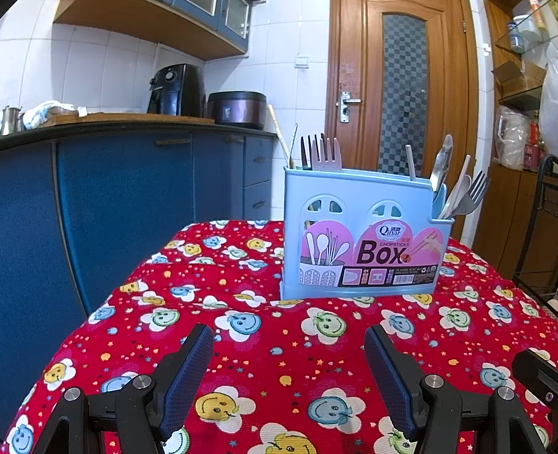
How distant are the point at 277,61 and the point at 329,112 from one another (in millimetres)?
459

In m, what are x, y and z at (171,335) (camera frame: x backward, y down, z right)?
(-0.196, 0.089, -0.092)

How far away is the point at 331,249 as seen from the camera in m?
0.248

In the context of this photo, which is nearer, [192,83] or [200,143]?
[200,143]

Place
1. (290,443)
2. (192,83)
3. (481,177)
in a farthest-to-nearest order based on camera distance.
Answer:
(192,83)
(481,177)
(290,443)

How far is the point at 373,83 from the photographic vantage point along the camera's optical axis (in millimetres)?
1217

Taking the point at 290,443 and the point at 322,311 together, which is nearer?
the point at 290,443

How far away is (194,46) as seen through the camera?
1.184 m

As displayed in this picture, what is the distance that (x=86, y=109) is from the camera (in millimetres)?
781

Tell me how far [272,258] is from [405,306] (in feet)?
0.654

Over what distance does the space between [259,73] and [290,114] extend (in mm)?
339

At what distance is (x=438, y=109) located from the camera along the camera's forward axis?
115.3 cm

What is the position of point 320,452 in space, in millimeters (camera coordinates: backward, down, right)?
(-107, 126, 22)

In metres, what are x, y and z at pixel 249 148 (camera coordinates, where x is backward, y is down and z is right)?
(-1.190, -0.364, -0.136)

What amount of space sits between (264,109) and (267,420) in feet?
4.469

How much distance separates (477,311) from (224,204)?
951mm

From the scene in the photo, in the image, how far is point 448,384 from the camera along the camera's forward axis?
60mm

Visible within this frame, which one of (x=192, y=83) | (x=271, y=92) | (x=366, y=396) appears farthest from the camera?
(x=271, y=92)

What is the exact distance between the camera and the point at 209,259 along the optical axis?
0.372 meters

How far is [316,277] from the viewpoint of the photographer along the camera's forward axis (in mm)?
259

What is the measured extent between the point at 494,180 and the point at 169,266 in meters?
1.393

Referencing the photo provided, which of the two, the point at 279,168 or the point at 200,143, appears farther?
the point at 279,168

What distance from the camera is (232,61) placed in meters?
1.421
